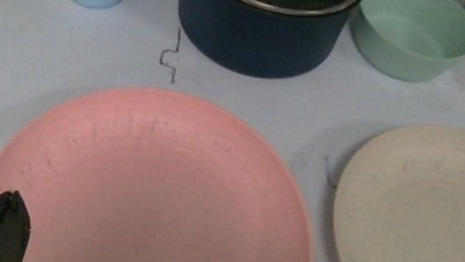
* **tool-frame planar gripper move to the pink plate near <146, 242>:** 4cm to the left / 23cm down
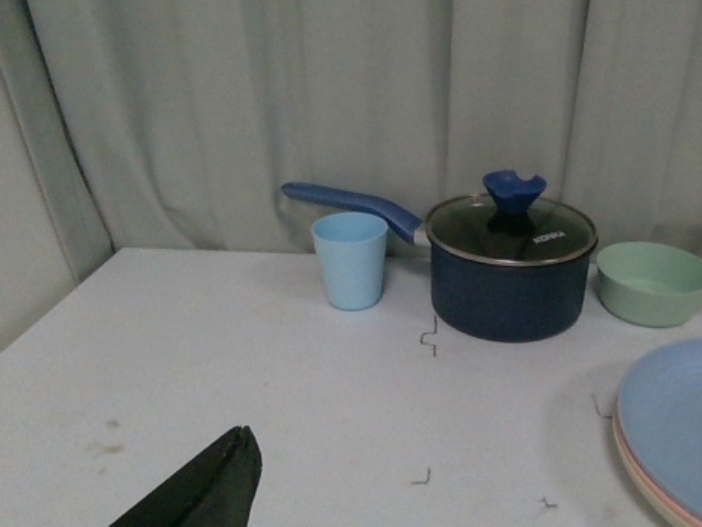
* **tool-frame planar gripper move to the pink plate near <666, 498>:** 14cm to the right / 23cm down
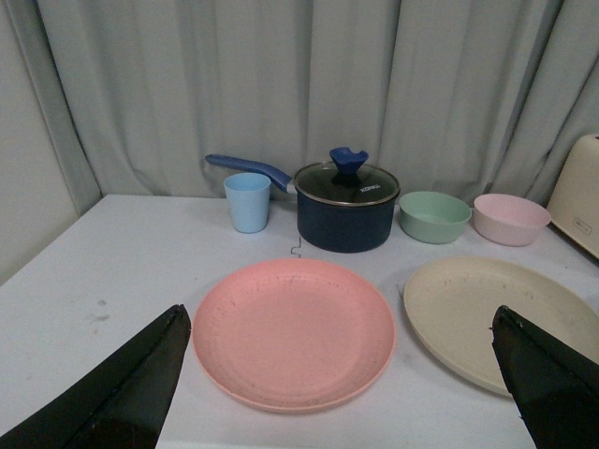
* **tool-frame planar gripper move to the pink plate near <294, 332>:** 1cm to the left / 25cm down
